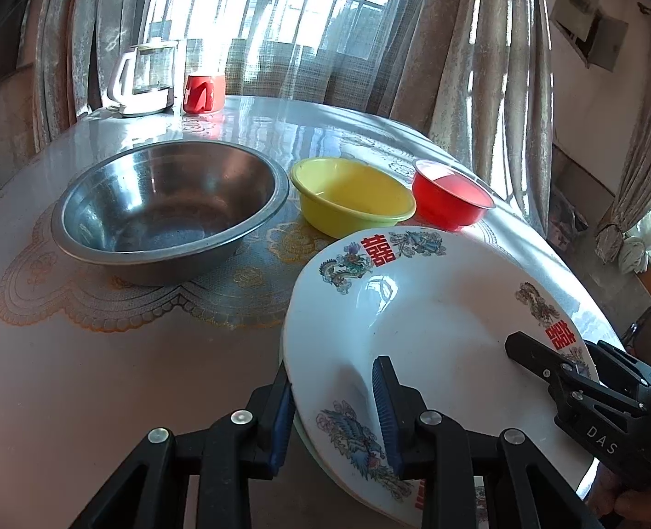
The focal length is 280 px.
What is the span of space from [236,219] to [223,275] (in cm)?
5.3

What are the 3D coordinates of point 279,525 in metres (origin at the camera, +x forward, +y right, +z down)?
(0.084, -0.022, 0.115)

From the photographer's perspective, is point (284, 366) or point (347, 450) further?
point (284, 366)

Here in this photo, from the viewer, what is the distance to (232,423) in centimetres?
7.0

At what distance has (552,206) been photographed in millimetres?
1540

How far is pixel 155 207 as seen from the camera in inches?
8.45

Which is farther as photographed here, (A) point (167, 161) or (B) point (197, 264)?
(A) point (167, 161)

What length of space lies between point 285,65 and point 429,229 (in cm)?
97.7

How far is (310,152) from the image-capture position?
1.322 feet

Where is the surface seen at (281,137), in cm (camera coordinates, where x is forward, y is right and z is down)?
(43.2, -7.4, -21.1)

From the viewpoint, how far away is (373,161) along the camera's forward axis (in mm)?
439

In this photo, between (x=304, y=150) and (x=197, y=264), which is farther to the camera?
(x=304, y=150)

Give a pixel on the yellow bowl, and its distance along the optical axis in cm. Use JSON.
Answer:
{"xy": [352, 197], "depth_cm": 29.5}

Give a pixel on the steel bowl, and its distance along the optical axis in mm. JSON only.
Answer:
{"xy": [168, 207], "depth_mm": 222}

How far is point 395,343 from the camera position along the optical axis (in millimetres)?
158

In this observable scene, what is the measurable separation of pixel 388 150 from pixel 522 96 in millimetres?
891

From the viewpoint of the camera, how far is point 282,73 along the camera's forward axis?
0.856 m

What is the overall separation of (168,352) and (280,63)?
105.2 centimetres

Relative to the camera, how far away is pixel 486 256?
0.191 meters
